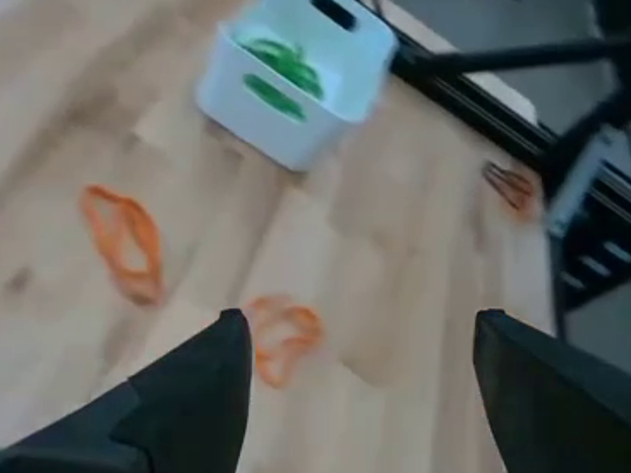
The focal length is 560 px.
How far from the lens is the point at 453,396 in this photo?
454 millimetres

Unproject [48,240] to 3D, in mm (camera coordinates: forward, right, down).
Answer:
(351, -169, 3)

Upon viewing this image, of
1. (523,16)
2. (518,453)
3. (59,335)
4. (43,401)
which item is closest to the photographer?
(518,453)

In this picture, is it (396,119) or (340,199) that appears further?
(396,119)

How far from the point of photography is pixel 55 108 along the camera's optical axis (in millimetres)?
408

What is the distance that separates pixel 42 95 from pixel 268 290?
221 millimetres

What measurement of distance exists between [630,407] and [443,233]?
1.682 feet

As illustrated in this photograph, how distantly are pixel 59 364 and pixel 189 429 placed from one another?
0.281m

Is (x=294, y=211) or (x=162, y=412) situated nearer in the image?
(x=162, y=412)

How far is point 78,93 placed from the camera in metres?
0.427

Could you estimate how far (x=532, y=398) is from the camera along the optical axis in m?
0.083

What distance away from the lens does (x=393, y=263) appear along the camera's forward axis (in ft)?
1.660

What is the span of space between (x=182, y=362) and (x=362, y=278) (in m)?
0.398

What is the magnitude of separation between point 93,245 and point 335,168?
0.823 ft

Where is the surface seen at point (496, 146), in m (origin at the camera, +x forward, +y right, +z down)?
(0.737, 0.240, -0.119)

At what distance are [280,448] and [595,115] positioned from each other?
0.583 m

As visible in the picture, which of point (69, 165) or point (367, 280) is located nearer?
point (69, 165)

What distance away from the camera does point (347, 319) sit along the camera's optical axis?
441 millimetres

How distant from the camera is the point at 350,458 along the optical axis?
375 mm

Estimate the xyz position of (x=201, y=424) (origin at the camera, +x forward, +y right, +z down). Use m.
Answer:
(0.075, -0.015, 0.025)

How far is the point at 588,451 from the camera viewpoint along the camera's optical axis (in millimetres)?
70

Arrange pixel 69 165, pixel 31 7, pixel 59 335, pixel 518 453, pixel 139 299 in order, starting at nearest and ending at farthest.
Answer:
pixel 518 453 < pixel 59 335 < pixel 139 299 < pixel 69 165 < pixel 31 7

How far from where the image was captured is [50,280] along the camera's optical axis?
0.337 metres
